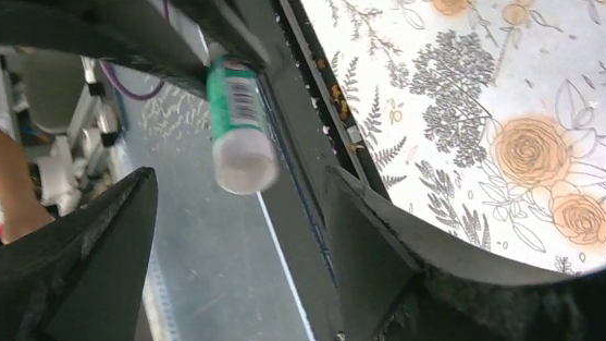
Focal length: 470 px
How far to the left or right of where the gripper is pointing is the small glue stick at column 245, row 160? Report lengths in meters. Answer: 0.002 m to the right
